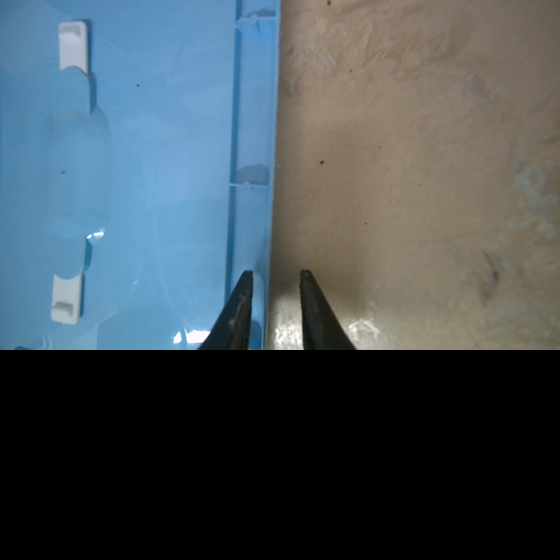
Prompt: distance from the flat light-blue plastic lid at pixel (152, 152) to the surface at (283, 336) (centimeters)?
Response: 11.6

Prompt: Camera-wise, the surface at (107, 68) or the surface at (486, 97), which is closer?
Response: surface at (486, 97)

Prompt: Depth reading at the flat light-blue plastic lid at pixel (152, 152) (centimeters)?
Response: 10.7

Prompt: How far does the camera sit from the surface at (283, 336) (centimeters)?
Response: 10.3

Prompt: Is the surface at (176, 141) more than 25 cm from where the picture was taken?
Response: nope

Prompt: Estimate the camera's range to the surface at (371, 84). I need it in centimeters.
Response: 9.6

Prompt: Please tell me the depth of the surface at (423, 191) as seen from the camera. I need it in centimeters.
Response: 9.2

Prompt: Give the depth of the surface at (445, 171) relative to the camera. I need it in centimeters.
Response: 9.1

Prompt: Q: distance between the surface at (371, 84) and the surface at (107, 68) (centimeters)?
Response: 14.4

